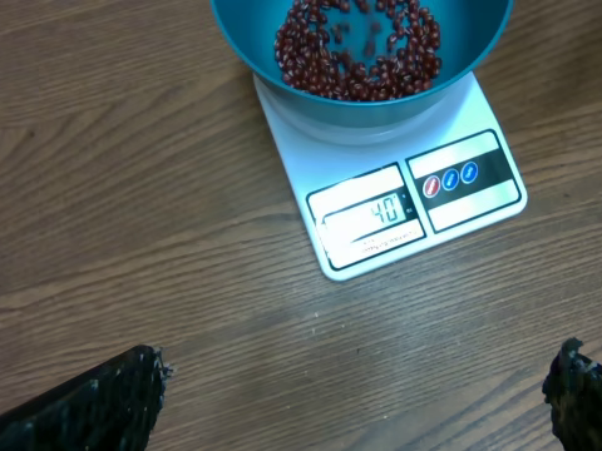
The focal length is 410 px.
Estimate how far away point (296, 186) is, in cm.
27.7
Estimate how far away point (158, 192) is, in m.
0.297
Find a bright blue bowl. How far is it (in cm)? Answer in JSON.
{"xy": [473, 19], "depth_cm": 25.3}
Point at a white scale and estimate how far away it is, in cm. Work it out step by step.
Pixel: (403, 186)
Endpoints: (291, 182), (490, 110)
Apparent span = sqrt((490 - 291)**2 + (182 - 110)**2) = 212 px
Physical span ~ 15.0 cm
Distance from the camera = focal length * physical span / apparent span = 410 * 15.0 / 212 = 29.0 cm
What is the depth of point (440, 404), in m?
0.267
